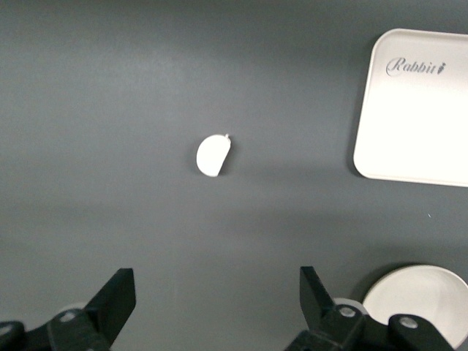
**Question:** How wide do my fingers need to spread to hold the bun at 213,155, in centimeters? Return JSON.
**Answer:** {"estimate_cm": 4.1}

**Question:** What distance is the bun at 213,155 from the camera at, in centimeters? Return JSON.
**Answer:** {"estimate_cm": 42.5}

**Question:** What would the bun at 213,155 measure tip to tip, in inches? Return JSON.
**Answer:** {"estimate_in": 2.4}

